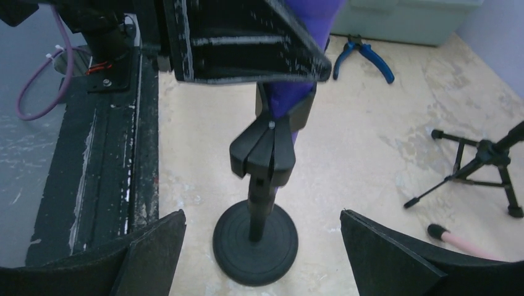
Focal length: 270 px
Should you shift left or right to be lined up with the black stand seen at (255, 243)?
left
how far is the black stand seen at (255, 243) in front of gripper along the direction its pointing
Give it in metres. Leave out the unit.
0.086
